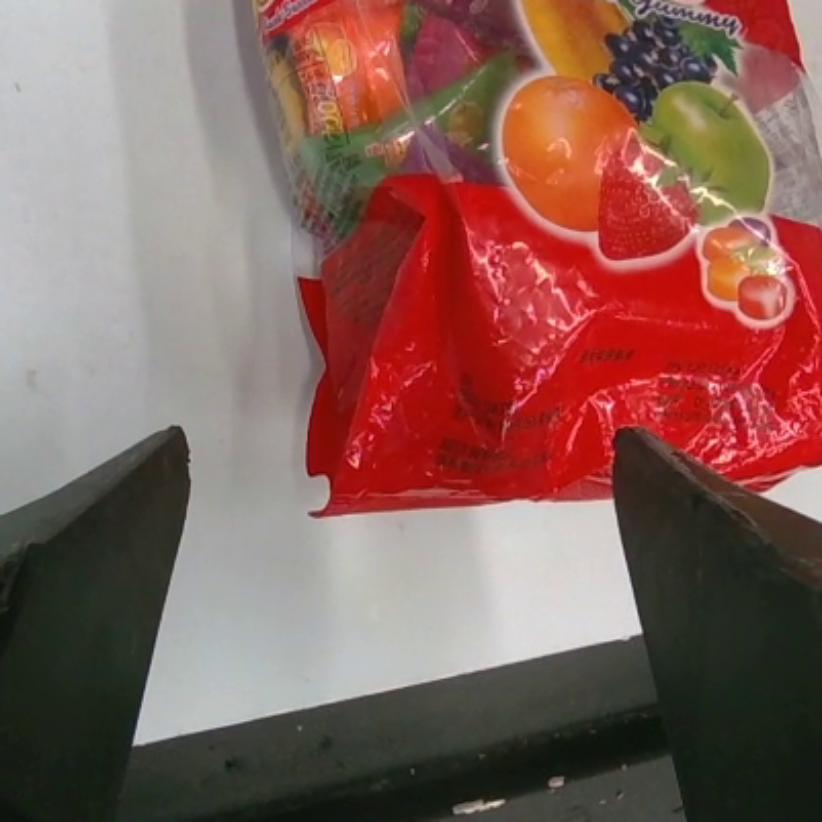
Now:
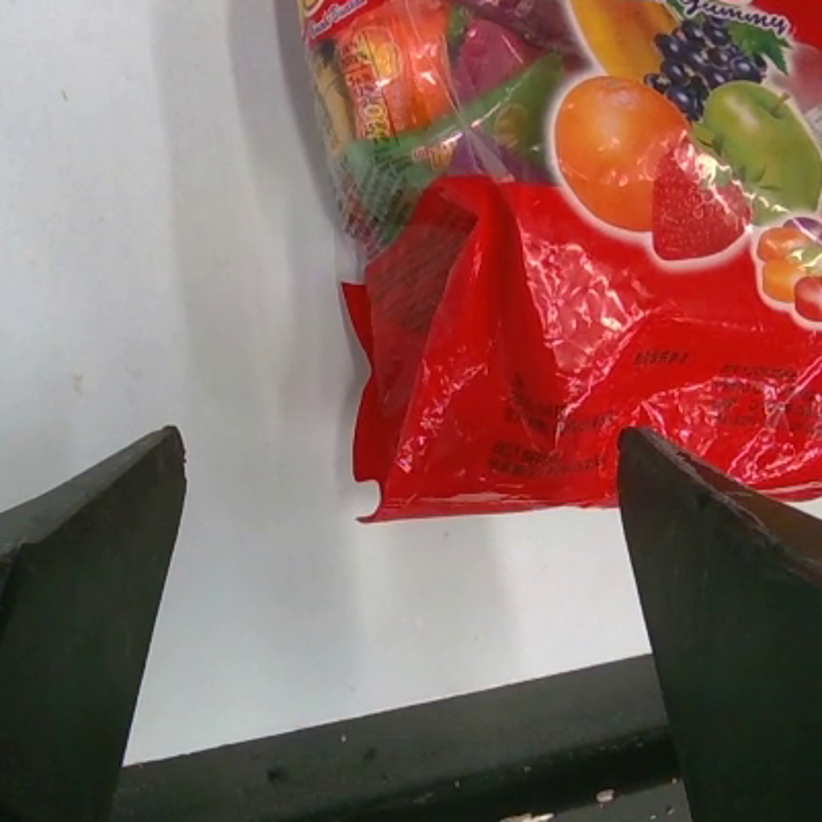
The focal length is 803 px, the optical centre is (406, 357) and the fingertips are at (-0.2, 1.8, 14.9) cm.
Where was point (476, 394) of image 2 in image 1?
[424, 391]
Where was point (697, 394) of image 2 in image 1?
[643, 391]
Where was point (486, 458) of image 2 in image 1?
[434, 454]
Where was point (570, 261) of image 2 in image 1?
[516, 260]
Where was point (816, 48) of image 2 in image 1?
[767, 48]
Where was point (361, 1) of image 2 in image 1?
out of view
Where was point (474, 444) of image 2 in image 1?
[422, 441]
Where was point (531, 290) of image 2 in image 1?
[479, 288]
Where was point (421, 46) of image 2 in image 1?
[373, 43]
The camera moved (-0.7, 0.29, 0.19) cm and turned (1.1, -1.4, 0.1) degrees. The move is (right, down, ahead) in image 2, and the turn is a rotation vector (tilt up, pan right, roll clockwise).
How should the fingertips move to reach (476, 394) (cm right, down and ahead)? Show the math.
In image 1: (424, 391)
Lens distortion: small
With the camera's turn undone = (424, 391) rotated by (-1.1, 1.4, -0.1) degrees = (444, 406)
Disparity in x = 444 − 476 = -32 px
Pixels from centre = 444 − 406 = 38 px
Depth = (focal length × move right − pixels from centre × move ahead) ÷ disparity = (803 × (-0.7) − 38 × 0.19) ÷ (-32) = (-562.1 − 7.22) ÷ (-32) = -569.32 ÷ (-32) = 17.8 cm
Right of the camera = (x − centre x) × depth ÷ focal length = (476 − 406) × 17.8 ÷ 803 = 1.6 cm
Down from the camera = (y − centre y) × depth ÷ focal length = (394 − 357) × 17.8 ÷ 803 = 0.8 cm
Offset = (right, down, depth) − fingertips = (1.6, 0.8, 17.8) − (-0.2, 1.8, 14.9) = (1.8, -1.0, 2.9) cm
Between the fingers? no
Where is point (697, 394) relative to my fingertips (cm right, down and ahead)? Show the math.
In image 1: (643, 391)
Lens distortion: small
With the camera's turn undone = (643, 391) rotated by (-1.1, 1.4, -0.1) degrees = (665, 406)
Disparity in x = 665 − 697 = -32 px
Pixels from centre = 665 − 406 = 259 px
Depth = (focal length × move right − pixels from centre × move ahead) ÷ disparity = (803 × (-0.7) − 259 × 0.19) ÷ (-32) = (-562.1 − 49.21) ÷ (-32) = -611.31 ÷ (-32) = 19.1 cm
Right of the camera = (x − centre x) × depth ÷ focal length = (697 − 406) × 19.1 ÷ 803 = 6.9 cm
Down from the camera = (y − centre y) × depth ÷ focal length = (394 − 357) × 19.1 ÷ 803 = 0.9 cm
Offset = (right, down, depth) − fingertips = (6.9, 0.9, 19.1) − (-0.2, 1.8, 14.9) = (7.1, -0.9, 4.2) cm
Between the fingers? no
